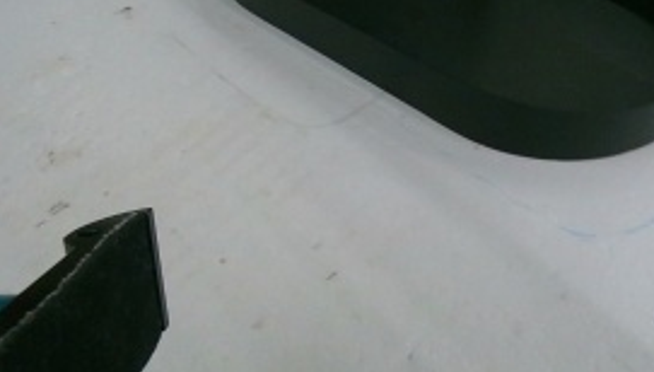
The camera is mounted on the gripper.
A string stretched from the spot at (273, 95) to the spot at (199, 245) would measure 8.8 cm.
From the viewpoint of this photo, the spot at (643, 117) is 20.1 cm away.
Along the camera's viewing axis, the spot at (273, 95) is 26.4 cm out.
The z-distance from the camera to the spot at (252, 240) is 21.4 cm.
